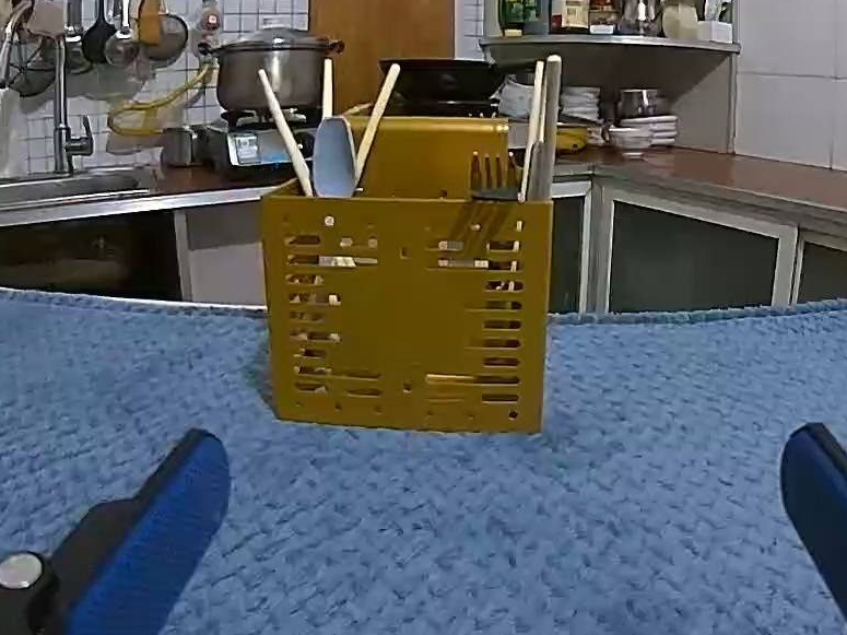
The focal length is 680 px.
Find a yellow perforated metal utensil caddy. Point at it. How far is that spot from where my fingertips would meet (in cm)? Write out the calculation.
Where the fingertips would meet: at (506, 418), depth ≈ 12.9 cm
Yellow perforated metal utensil caddy: at (404, 310), depth ≈ 34.7 cm
Forward = object depth - fingertip depth = 34.7 - 12.9 = 21.8 cm
Right of the fingertips ≈ -5.1 cm
Down from the fingertips ≈ 0.4 cm
Straight-line distance = √(forward² + right² + down²) = √(21.8² + (-5.1)² + 0.4²) = 22.4 cm
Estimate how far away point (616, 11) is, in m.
1.854
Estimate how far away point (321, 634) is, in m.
0.204
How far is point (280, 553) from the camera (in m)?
0.248
